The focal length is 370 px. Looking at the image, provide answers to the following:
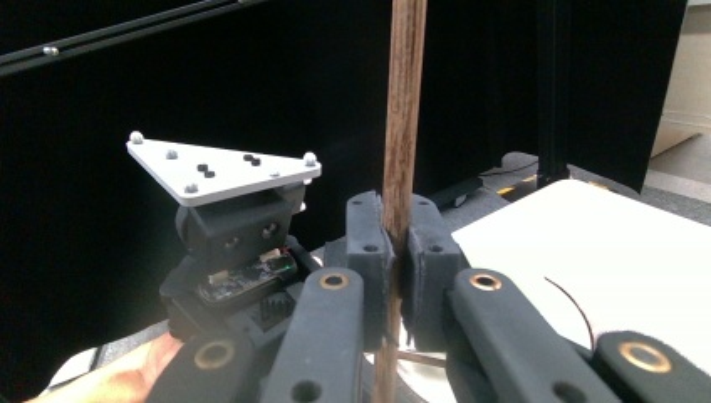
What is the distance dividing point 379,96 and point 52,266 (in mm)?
1143

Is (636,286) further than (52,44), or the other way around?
(52,44)

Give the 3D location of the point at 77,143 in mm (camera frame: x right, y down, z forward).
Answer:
(-732, -150, 957)

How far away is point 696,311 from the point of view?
0.331 meters

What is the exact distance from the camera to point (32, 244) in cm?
99.7

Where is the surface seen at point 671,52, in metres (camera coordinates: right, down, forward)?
(0.881, -0.409, 1.007)

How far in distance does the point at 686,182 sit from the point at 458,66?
105.0 centimetres

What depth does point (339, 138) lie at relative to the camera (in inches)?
51.08

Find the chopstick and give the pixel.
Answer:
[404, 101]

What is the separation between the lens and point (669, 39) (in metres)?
1.001

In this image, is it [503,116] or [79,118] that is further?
[503,116]

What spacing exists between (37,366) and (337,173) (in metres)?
1.138

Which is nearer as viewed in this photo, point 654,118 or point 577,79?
point 654,118

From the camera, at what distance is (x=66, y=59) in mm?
883

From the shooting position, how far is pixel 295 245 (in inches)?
7.74

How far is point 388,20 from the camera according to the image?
1.212 meters

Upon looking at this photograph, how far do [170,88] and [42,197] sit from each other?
1.458 feet

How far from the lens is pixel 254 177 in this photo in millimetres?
151
